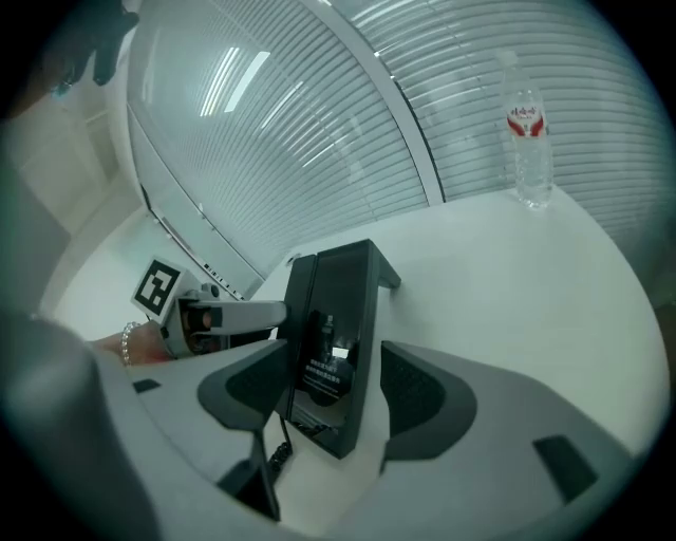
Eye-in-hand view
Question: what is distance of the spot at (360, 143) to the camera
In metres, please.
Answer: Estimated at 0.323 m.

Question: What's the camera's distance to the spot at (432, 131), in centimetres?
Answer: Close to 24.3 cm.

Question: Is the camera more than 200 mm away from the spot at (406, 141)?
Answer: yes

